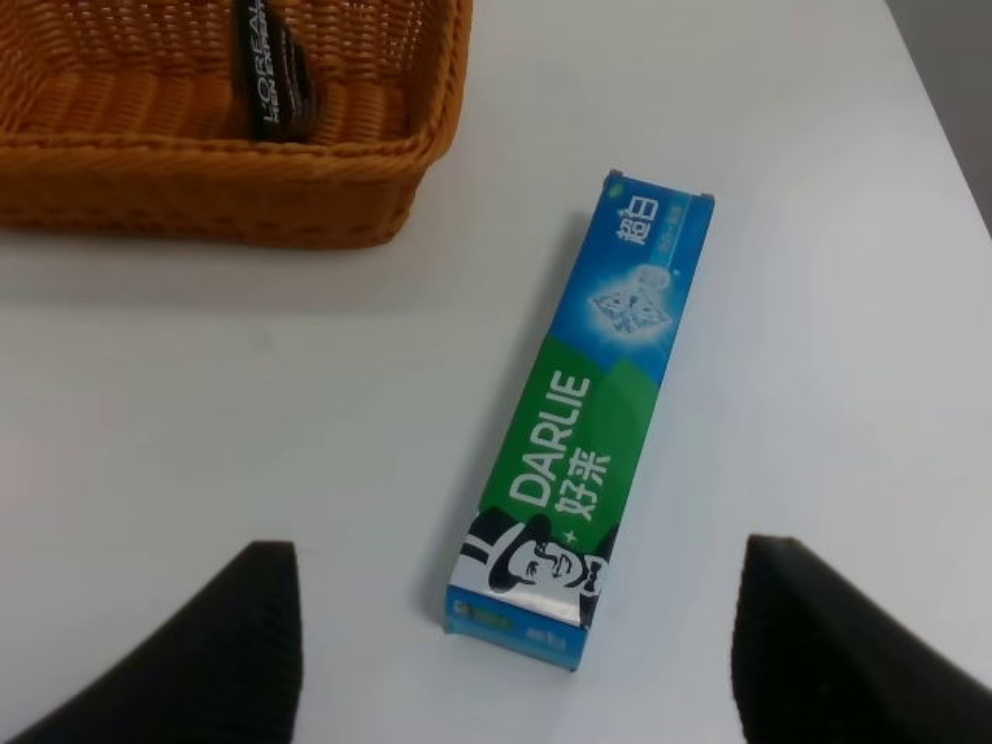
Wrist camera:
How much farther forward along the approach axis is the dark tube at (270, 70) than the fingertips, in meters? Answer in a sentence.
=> Projected onto the approach axis, the distance from the fingertips to the dark tube at (270, 70) comes to 0.358 meters.
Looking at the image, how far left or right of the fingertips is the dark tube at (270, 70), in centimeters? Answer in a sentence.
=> The lateral shift required before the jaws line up with the dark tube at (270, 70) is 9.7 centimeters to the left.
